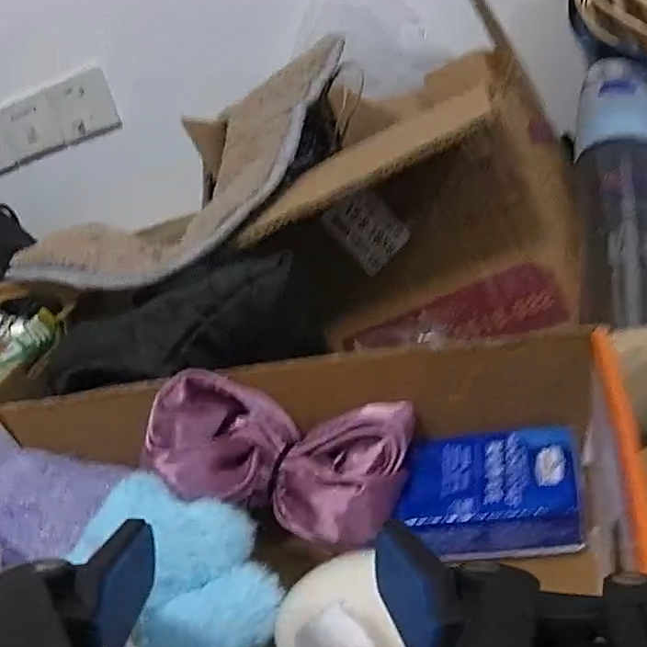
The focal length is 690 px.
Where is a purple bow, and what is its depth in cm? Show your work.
Pixel: (221, 438)
Endpoints: (144, 439), (404, 481)
Apparent span = √((404 - 144)² + (481 - 439)²) = 263 px
Real span ≈ 10.4 cm
Distance from the camera = focal length × real span / apparent span = 690 × 10.4 / 263 = 27.3 cm
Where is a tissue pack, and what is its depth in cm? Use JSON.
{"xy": [482, 492], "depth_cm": 25.6}
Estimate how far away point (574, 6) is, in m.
0.591
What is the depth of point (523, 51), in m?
0.687
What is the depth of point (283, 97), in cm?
51.9
